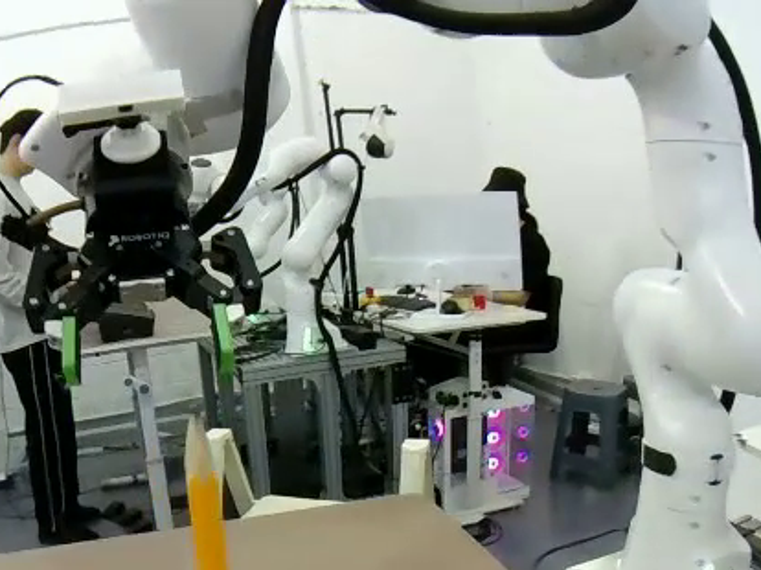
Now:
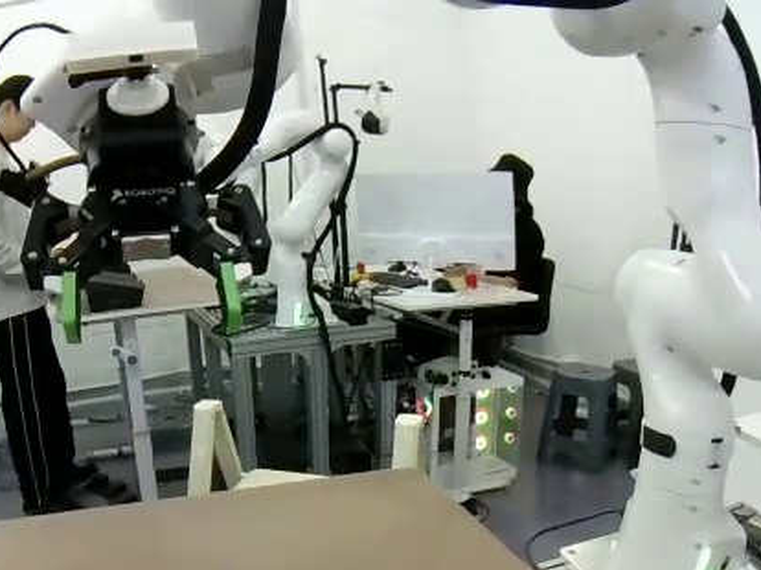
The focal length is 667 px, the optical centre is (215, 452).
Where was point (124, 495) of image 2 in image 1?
[139, 523]
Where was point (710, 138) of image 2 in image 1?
[700, 156]
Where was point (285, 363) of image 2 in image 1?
[297, 388]
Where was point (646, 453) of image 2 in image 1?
[646, 471]
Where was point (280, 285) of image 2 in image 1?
[289, 312]
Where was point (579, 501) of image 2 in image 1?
[593, 517]
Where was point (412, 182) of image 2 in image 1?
[418, 205]
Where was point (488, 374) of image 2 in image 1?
[498, 394]
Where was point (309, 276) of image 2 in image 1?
[318, 302]
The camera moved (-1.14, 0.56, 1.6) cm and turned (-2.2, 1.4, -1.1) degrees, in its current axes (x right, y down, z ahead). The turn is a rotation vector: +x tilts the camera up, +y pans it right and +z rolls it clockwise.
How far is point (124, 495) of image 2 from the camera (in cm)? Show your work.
Same point in image 1: (139, 523)
Lens distortion: small
With the camera's turn undone = (139, 523) rotated by (2.2, -1.4, 1.1) degrees = (122, 496)
Parallax in x = 122 - 124 = -2 px, too small to triangulate
Depth ~ 296.5 cm
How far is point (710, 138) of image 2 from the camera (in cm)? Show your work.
Same point in image 1: (700, 156)
Lens distortion: too large to triangulate
Depth ~ 45.3 cm
